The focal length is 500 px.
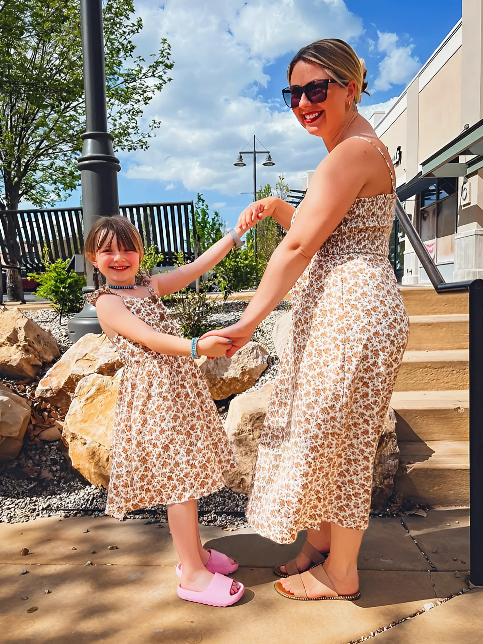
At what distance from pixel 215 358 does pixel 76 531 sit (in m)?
1.37

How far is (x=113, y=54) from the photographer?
13078mm

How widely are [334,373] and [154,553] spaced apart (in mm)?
1419

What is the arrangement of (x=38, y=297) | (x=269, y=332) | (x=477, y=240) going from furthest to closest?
(x=477, y=240), (x=38, y=297), (x=269, y=332)

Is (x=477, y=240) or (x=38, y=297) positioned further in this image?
(x=477, y=240)

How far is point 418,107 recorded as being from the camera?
18.4m

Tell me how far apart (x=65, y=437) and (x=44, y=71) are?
11.7 meters

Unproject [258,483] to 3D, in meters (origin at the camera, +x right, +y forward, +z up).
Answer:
(0.07, 2.08, -0.67)

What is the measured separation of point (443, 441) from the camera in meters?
3.29

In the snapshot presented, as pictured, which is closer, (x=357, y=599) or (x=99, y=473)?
(x=357, y=599)

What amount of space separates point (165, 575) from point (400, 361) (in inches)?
57.3

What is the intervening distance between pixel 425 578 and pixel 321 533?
1.64ft

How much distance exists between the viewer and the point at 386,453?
2.90 m

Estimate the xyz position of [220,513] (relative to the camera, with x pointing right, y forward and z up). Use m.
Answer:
(-0.12, 2.91, -1.11)

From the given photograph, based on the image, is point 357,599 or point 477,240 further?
point 477,240

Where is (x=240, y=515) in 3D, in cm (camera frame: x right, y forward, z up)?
(-1, 290, -112)

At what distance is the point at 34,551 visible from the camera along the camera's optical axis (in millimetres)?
2547

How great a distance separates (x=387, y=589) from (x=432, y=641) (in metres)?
0.34

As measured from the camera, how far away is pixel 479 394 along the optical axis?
6.91ft

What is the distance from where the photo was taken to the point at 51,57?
503 inches

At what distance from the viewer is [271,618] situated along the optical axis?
1991 mm

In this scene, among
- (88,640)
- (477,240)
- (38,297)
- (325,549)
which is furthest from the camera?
(477,240)

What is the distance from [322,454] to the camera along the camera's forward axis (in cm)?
189
